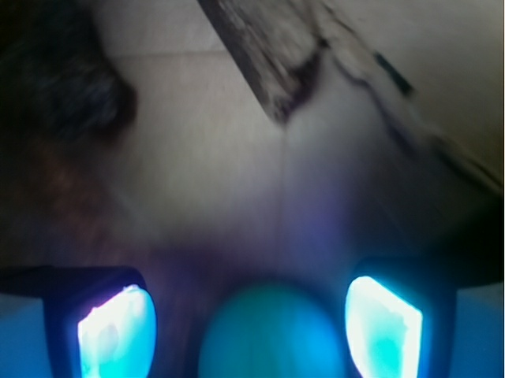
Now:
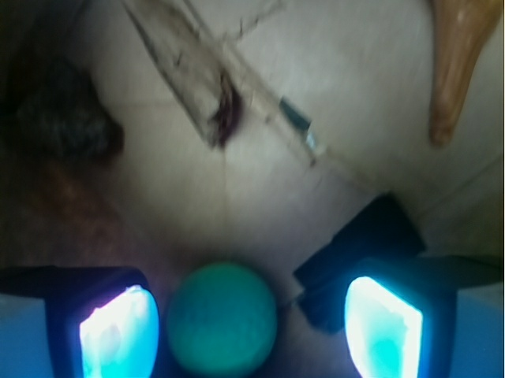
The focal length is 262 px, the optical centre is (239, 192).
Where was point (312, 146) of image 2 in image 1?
moved
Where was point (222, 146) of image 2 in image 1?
moved
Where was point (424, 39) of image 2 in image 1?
out of view
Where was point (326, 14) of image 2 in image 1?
out of view
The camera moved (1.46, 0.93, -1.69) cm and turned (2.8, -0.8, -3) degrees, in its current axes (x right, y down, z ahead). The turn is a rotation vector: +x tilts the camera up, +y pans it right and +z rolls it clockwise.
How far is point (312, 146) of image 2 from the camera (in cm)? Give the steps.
In image 1: it moved, so can't triangulate
Depth by eye ≈ 8.5 cm
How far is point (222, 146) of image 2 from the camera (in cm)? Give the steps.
In image 1: it moved, so can't triangulate
Depth by eye ≈ 9.4 cm
